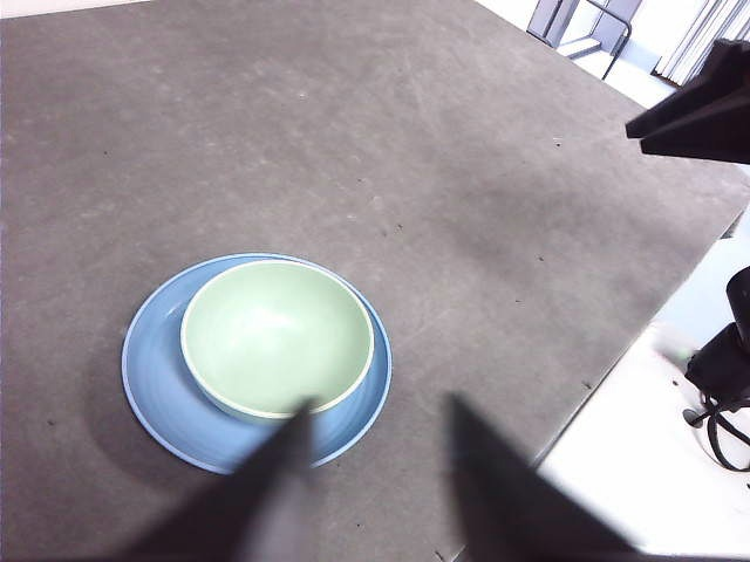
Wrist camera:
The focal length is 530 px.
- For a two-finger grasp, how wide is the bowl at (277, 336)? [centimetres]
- That'd be about 14.5 centimetres.
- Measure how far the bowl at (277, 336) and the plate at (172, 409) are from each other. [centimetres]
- About 9.7 centimetres, straight-line.
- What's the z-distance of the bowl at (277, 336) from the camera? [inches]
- The bowl at (277, 336) sits about 17.5 inches away.
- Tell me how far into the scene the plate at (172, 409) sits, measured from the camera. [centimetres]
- I'd estimate 38.5 centimetres.
